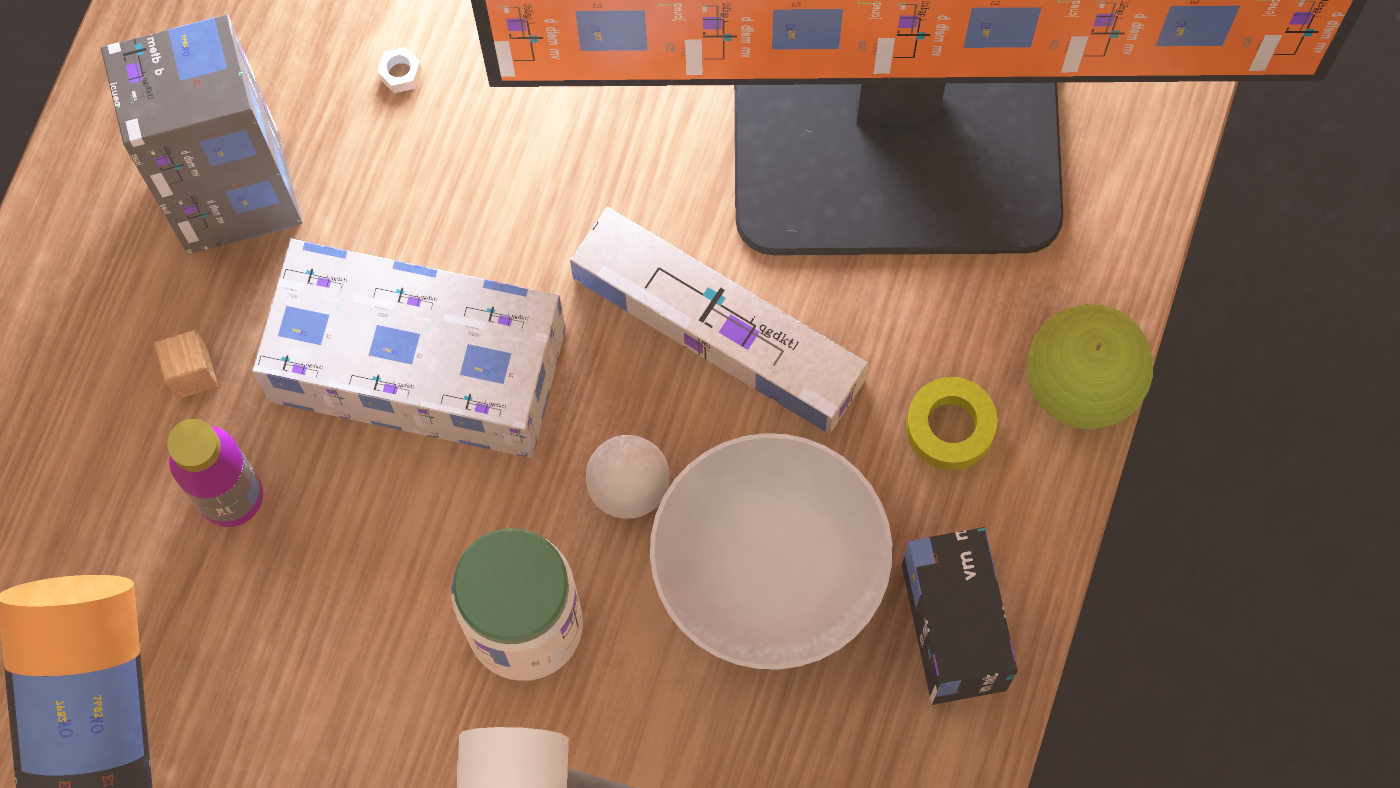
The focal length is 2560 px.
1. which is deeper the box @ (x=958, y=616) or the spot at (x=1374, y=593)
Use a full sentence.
Between the spot at (x=1374, y=593) and the box @ (x=958, y=616), the one that lies farther from the camera is the spot at (x=1374, y=593).
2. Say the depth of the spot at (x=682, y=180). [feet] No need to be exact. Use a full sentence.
Seen from the camera, the spot at (x=682, y=180) lies at a depth of 6 feet.
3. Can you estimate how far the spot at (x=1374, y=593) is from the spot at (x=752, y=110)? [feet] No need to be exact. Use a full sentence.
distance from the spot at (x=752, y=110) to the spot at (x=1374, y=593) is roughly 3 feet
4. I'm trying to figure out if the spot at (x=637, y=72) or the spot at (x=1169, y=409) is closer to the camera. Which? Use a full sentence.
Weighing the spot at (x=637, y=72) against the spot at (x=1169, y=409) for camera distance, the nearer is the spot at (x=637, y=72).
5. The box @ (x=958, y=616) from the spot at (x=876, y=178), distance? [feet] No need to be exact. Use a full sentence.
The 3D distance between the box @ (x=958, y=616) and the spot at (x=876, y=178) comes to 1 foot.
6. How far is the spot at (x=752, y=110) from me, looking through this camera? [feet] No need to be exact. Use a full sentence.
From the lens, the spot at (x=752, y=110) is about 6 feet away.
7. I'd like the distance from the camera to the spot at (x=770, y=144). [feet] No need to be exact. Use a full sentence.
The distance between the lens and the spot at (x=770, y=144) is 6 feet.
